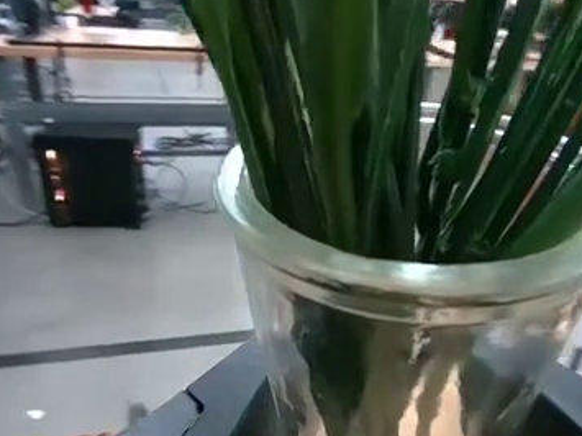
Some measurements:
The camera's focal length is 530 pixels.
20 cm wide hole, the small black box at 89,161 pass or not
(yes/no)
No
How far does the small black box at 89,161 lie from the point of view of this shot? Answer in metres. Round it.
2.66
